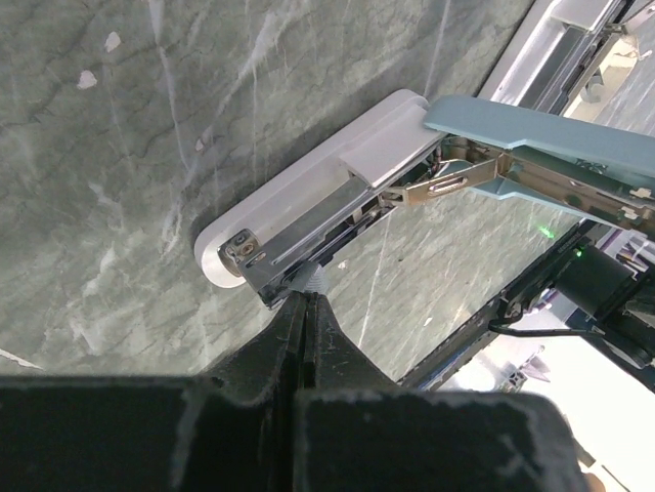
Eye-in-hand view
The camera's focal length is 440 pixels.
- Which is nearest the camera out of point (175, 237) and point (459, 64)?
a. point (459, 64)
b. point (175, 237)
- b
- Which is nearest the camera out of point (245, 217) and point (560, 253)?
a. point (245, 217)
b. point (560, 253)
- a
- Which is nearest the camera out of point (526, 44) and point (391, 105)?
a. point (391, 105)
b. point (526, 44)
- a
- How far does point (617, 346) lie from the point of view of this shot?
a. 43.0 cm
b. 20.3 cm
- a
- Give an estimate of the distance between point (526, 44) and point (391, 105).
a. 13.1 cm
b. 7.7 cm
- b
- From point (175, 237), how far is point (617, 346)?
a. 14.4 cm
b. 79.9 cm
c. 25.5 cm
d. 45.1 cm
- d
